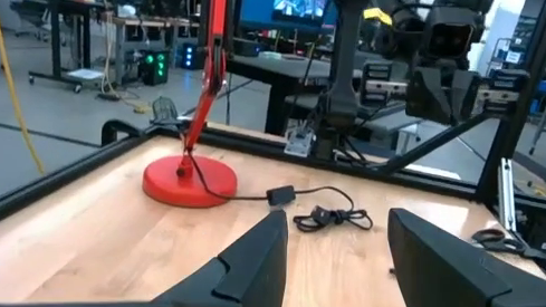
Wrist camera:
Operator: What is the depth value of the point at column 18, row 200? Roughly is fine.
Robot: It's roughly 19 inches from the lens.
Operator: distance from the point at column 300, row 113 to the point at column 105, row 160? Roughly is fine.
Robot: Somewhere around 25 inches.
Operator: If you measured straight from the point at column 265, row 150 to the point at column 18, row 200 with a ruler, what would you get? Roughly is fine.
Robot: roughly 18 inches
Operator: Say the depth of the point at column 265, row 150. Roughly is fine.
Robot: The camera is 32 inches from the point at column 265, row 150.
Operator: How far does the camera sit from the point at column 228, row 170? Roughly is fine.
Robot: 25 inches or so.
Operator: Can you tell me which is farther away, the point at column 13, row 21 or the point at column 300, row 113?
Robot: The more distant is the point at column 13, row 21.
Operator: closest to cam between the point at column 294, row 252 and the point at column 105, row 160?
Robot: The point at column 294, row 252 is nearer.
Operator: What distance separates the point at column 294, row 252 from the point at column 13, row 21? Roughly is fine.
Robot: 253 inches
